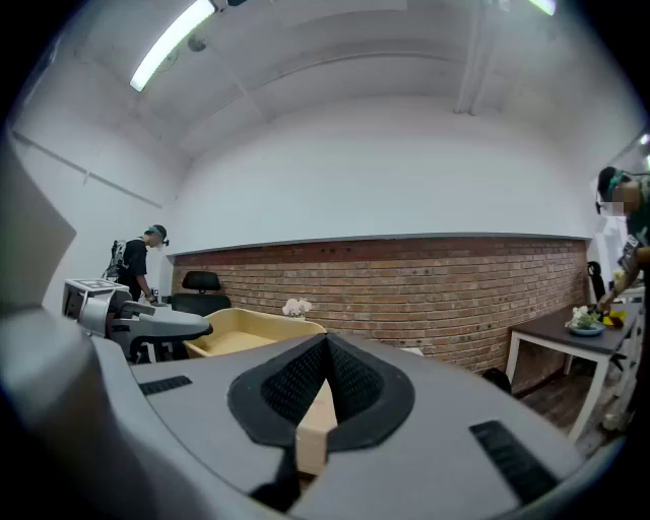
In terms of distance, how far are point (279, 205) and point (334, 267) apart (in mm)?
639

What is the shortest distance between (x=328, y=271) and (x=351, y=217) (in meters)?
0.423

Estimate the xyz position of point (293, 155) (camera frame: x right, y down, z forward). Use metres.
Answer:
(-0.281, -0.866, 1.153)

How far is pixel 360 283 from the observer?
1.053 meters

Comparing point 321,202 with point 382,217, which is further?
point 321,202

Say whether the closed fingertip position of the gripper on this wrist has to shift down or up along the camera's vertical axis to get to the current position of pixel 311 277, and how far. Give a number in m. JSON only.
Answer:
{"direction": "down", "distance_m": 0.101}

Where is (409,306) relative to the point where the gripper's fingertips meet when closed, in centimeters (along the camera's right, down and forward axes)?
(57.1, 27.6, 82.9)

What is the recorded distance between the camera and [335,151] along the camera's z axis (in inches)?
41.63

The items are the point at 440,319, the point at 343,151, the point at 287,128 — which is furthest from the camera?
the point at 287,128

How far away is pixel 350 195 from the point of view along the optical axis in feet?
3.280

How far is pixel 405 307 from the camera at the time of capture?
941mm

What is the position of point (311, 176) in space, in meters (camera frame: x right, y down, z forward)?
(-0.113, -0.621, 1.087)

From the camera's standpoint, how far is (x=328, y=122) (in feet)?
3.637

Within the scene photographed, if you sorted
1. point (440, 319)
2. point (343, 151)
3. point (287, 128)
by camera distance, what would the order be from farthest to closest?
1. point (287, 128)
2. point (343, 151)
3. point (440, 319)

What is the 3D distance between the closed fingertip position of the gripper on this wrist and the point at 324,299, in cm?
102.0

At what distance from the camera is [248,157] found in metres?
1.295

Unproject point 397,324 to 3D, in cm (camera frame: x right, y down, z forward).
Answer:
(48.2, 45.1, 93.2)

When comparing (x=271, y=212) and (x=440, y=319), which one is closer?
(x=440, y=319)

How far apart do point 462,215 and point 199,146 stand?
309.5 centimetres

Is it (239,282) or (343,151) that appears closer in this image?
(343,151)

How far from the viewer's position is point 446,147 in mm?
867

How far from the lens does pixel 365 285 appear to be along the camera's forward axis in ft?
3.418

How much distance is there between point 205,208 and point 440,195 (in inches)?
85.29

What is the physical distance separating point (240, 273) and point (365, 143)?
5.117ft

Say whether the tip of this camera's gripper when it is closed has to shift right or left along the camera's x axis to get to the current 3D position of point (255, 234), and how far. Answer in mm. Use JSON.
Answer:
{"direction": "left", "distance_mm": 566}

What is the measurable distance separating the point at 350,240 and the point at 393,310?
582 millimetres

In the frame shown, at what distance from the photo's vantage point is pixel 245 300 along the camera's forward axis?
127.5 centimetres
